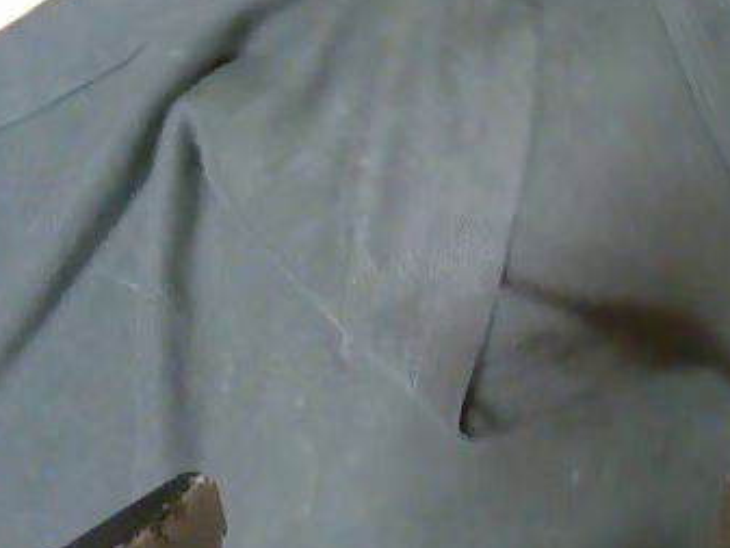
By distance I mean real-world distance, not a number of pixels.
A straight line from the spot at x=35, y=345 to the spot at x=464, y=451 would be 6.3 inches long.
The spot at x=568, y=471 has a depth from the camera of 7.8 inches.
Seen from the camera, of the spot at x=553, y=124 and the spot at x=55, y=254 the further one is the spot at x=55, y=254.
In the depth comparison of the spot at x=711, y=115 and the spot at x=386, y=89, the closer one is the spot at x=711, y=115.
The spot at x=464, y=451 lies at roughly 8.3 inches from the camera.
